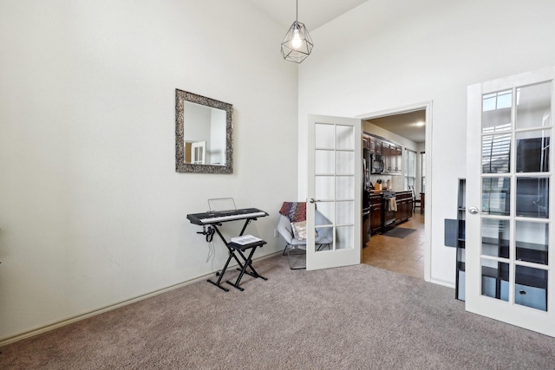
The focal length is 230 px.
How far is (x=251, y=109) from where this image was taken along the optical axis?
3.37 m

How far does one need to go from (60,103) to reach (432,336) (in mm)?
3490

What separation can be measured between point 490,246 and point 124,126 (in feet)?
11.6

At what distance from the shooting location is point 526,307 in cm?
190

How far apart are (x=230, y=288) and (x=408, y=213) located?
20.1ft

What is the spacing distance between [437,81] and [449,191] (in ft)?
4.16

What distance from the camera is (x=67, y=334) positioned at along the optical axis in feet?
6.05

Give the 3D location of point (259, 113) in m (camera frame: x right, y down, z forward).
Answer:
(-0.26, -1.07, 3.48)

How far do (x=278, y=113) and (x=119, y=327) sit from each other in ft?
10.6

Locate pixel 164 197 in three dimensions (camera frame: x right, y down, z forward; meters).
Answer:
(-1.22, 0.14, 2.52)

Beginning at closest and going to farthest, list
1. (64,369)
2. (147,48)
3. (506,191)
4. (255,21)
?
(64,369) → (506,191) → (147,48) → (255,21)

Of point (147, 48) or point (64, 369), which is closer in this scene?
point (64, 369)

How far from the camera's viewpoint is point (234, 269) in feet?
10.3

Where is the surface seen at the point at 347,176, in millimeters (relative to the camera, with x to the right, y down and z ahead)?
(998, -124, 3344)

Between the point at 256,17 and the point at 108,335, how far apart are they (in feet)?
13.3

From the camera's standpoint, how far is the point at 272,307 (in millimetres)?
2219

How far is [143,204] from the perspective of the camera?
2381mm

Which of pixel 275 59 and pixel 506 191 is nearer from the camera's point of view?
pixel 506 191

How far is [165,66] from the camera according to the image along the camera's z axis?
2.51 m

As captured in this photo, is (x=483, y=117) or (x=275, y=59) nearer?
(x=483, y=117)

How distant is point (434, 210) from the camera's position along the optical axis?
2.73 m

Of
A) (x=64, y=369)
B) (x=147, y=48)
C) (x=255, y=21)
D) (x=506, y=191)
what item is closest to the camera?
(x=64, y=369)

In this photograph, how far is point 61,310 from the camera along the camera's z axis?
195 cm
